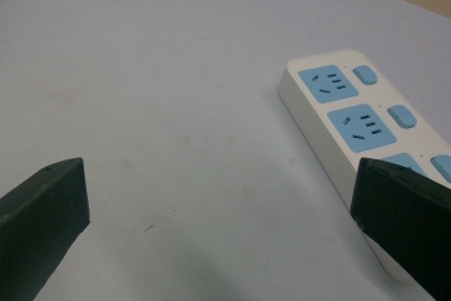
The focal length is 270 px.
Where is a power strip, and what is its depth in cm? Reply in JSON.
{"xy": [356, 118], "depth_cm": 18.5}
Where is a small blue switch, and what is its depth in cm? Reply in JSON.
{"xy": [401, 114], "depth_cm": 18.4}
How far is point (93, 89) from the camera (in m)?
0.234
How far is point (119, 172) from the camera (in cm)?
19.2
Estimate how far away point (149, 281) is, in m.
0.155
